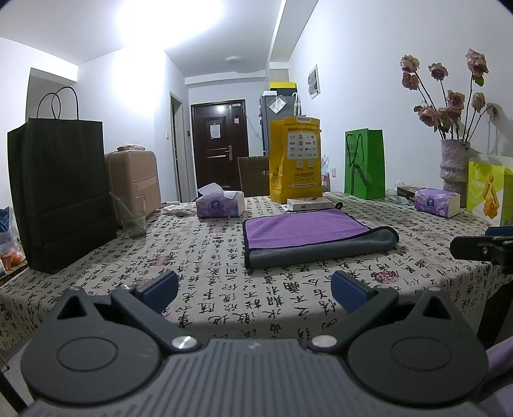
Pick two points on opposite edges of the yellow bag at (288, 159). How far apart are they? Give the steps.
True size: about 18.8 cm
Opposite edges: (269, 160), (320, 159)
Size in pixels = sqrt((320 - 269)^2 + (160 - 159)^2) = 51 px
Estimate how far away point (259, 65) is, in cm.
399.8
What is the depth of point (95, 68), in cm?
238.9
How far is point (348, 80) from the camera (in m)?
1.552
